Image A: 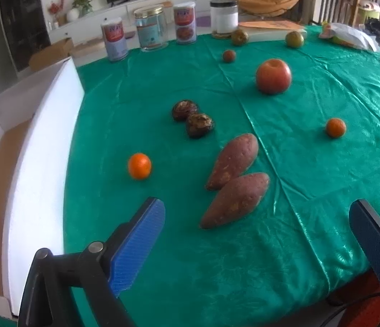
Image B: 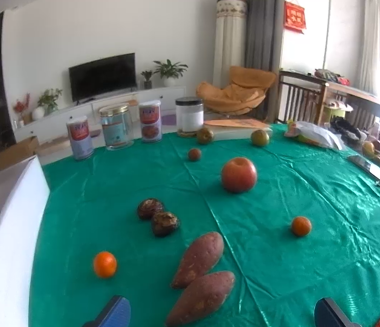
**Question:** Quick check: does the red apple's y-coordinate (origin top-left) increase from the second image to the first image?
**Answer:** no

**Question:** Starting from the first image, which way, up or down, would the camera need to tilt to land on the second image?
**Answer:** up

